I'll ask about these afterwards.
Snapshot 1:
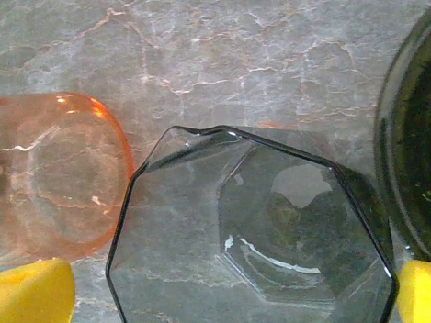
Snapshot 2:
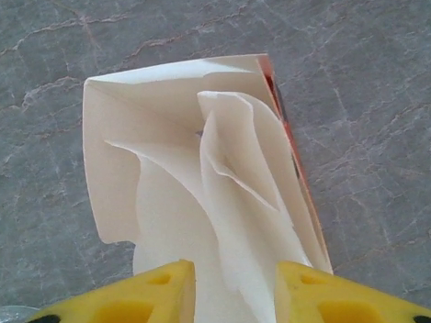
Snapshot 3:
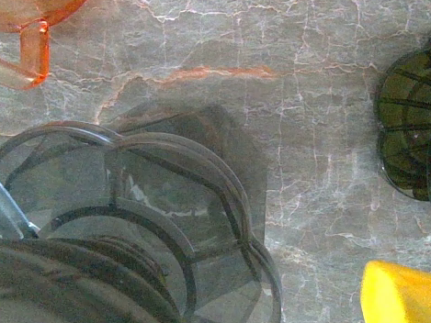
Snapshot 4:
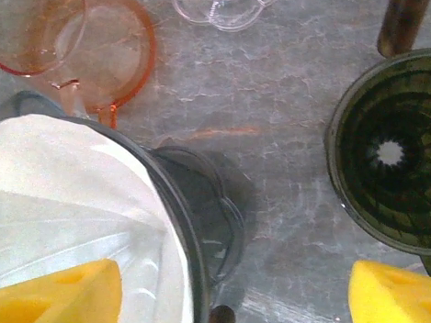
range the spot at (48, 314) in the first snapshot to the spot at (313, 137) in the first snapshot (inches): 5.5
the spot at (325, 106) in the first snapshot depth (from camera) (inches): 7.1
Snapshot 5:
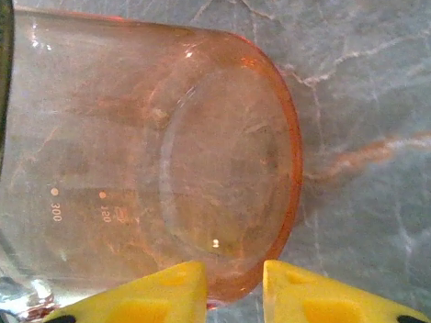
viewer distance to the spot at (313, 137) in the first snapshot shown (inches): 7.2
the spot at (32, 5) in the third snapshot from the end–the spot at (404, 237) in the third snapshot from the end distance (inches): 9.2
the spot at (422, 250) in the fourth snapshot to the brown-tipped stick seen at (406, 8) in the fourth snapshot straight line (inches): 5.1
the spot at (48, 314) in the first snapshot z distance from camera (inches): 3.4
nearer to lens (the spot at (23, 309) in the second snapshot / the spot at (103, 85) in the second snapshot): spot at (103, 85) in the second snapshot
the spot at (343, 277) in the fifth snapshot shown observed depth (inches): 4.1
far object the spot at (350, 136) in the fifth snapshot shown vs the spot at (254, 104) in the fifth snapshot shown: spot at (254, 104) in the fifth snapshot shown
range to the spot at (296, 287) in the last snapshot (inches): 2.9
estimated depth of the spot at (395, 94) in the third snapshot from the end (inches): 6.8
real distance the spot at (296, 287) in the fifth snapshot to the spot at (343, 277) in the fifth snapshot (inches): 1.4
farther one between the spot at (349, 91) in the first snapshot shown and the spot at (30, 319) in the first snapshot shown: spot at (349, 91) in the first snapshot shown
